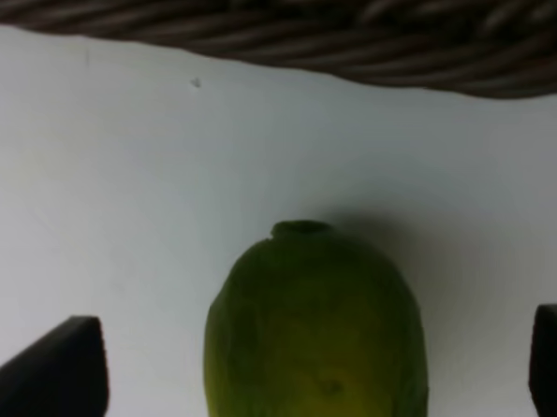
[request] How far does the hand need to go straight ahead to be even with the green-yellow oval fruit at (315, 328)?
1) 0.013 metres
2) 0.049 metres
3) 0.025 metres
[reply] 1
